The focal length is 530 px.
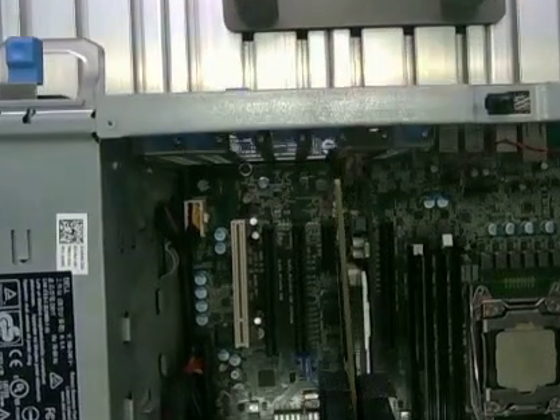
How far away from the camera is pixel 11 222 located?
0.750ft

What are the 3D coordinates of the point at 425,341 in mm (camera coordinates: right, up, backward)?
(103, -93, -371)

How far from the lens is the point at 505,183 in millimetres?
368

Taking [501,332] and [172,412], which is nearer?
[172,412]

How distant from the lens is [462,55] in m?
0.386

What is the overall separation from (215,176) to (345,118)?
17.1 centimetres

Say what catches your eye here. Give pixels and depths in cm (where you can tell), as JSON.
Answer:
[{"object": "ram", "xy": [343, 269]}, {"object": "CPU socket", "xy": [524, 354], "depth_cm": 36.4}]

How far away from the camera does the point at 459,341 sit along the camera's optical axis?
37.0 cm

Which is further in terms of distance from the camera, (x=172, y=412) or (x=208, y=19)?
(x=208, y=19)

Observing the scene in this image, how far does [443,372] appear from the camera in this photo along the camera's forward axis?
1.218ft

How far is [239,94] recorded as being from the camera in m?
0.220

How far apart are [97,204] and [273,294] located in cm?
17.2

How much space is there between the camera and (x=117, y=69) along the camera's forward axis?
393 mm

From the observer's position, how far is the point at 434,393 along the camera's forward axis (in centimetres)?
37.2

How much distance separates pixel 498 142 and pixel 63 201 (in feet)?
0.863

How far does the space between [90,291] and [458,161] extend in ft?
0.838

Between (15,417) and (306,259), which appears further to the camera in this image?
(306,259)

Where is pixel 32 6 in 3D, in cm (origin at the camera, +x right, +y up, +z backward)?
(-17.9, 14.8, -39.3)
